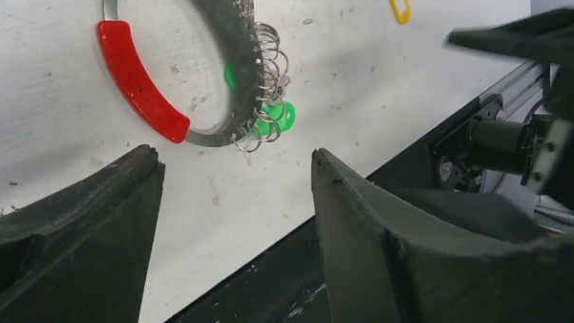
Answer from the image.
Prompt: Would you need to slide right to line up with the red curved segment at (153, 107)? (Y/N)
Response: N

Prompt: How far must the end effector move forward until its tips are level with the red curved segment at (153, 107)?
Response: Something like 0.068 m.

